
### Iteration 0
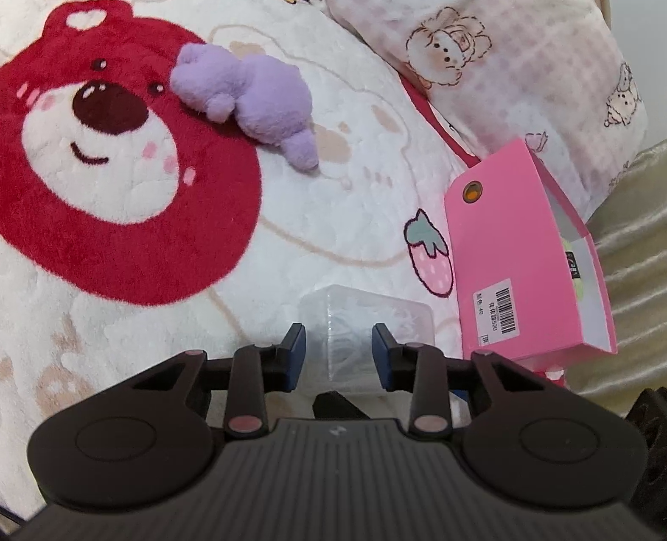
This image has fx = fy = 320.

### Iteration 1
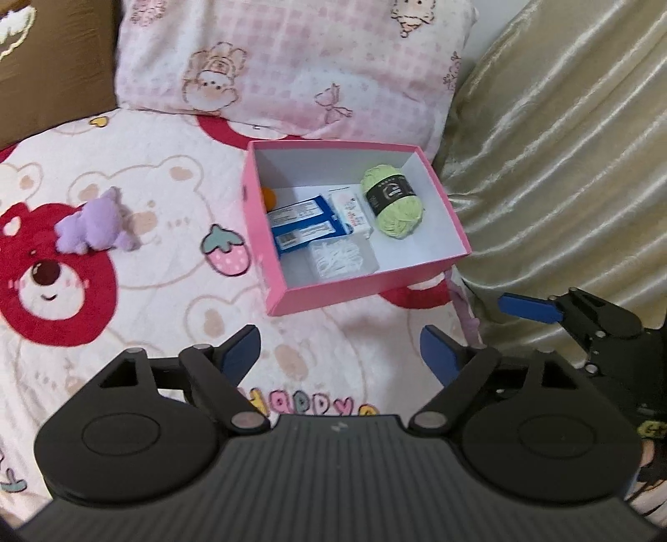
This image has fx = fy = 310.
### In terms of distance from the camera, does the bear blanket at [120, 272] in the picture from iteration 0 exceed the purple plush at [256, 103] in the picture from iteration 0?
no

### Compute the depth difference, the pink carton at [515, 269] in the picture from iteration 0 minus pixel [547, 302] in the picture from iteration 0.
32 mm, approximately.

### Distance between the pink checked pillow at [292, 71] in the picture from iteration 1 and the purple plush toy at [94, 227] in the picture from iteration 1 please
I'd say 385 mm.

